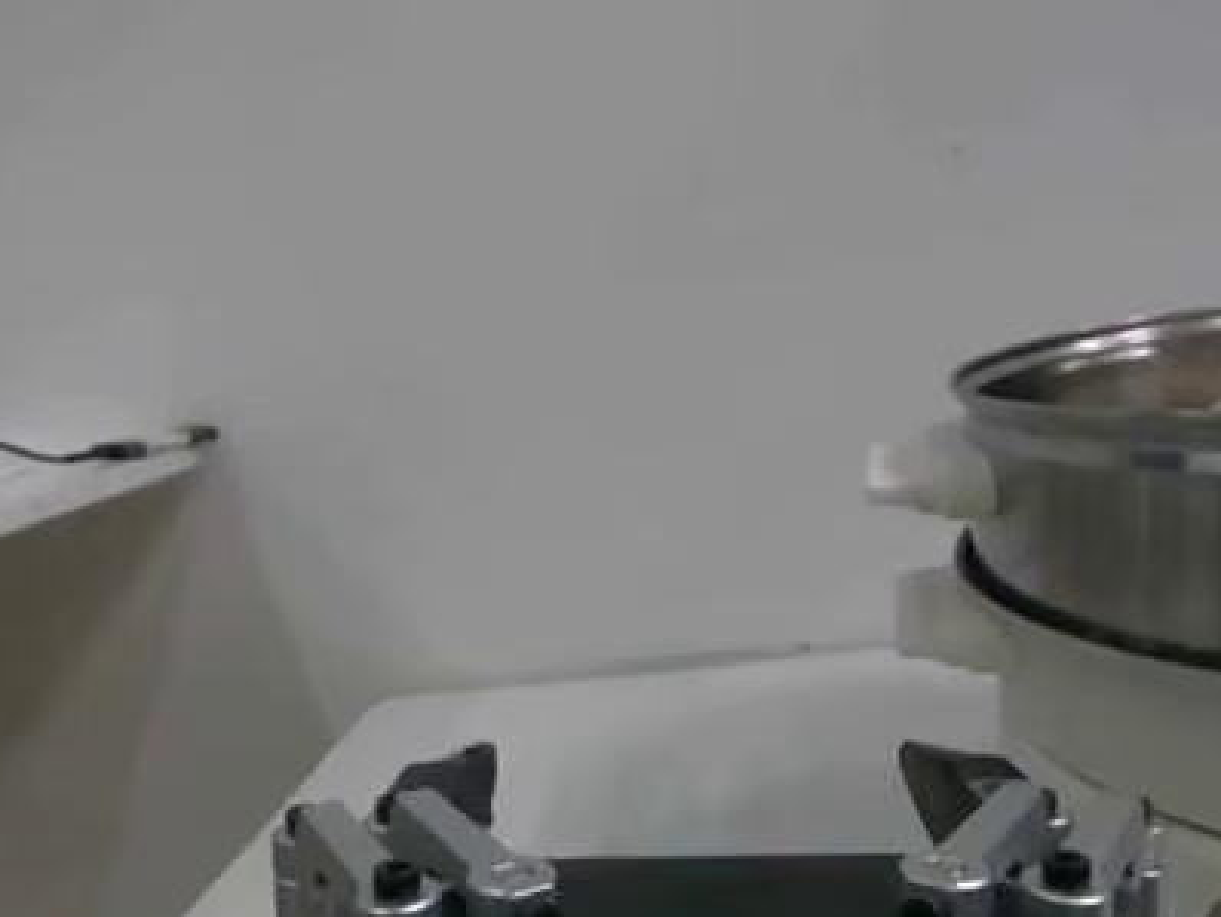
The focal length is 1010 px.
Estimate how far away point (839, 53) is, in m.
0.615
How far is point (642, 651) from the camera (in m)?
0.725
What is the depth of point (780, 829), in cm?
50.0
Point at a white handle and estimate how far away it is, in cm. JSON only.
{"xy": [928, 476], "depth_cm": 35.7}
